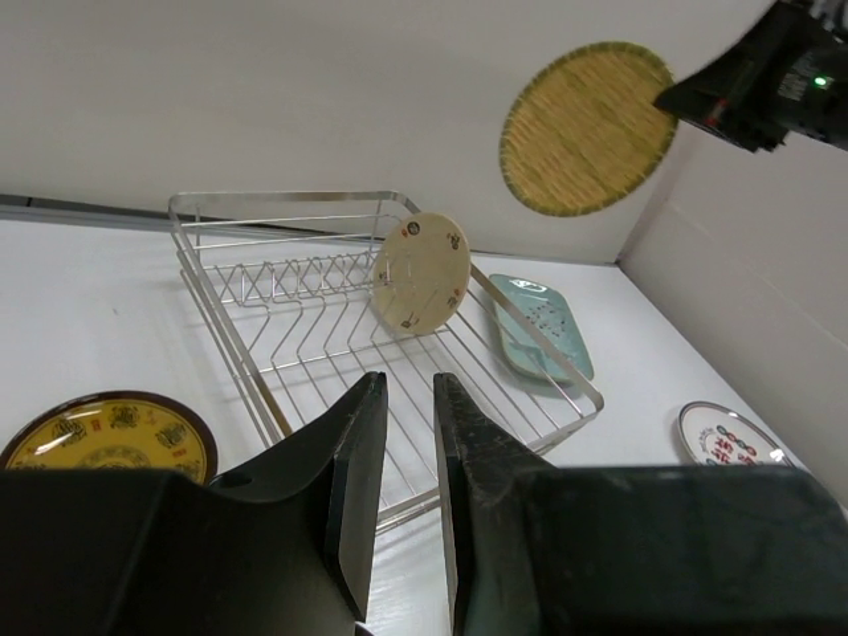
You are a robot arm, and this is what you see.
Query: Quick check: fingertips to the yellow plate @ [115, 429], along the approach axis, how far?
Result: roughly 0.123 meters
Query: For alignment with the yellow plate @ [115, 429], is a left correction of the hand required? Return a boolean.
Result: true
